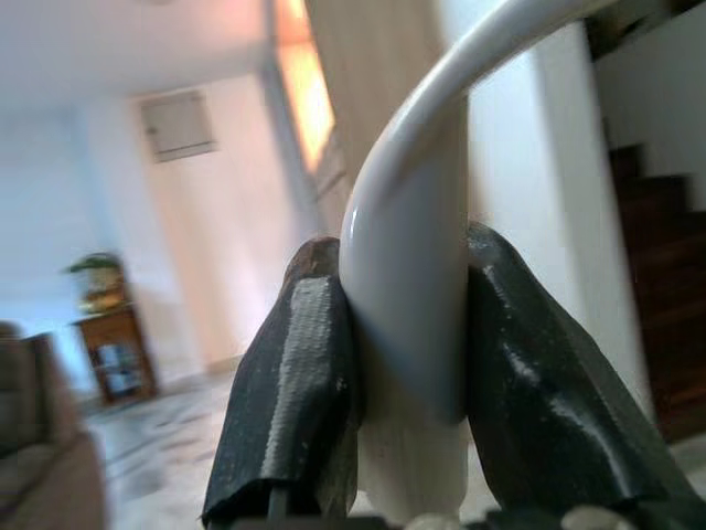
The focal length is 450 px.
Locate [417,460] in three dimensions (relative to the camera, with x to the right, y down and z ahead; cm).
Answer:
(1.1, 3.6, 7.8)

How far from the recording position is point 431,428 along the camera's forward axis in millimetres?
75

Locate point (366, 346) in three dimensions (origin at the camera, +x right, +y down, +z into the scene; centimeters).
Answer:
(0.2, 1.4, 6.9)

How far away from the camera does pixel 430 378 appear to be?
70 millimetres

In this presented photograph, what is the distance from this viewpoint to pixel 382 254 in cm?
6.4

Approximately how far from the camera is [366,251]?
0.212 ft

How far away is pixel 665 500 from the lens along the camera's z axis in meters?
0.076

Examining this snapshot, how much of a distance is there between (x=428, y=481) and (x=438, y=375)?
0.078 ft

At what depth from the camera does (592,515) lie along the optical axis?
7.7cm

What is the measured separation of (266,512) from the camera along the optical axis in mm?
86

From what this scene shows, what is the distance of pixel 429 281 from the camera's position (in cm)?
6.5

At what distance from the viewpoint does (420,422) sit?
0.074 m

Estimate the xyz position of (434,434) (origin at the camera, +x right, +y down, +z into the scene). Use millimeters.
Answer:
(14, 30, 76)

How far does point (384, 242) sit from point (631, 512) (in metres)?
0.065
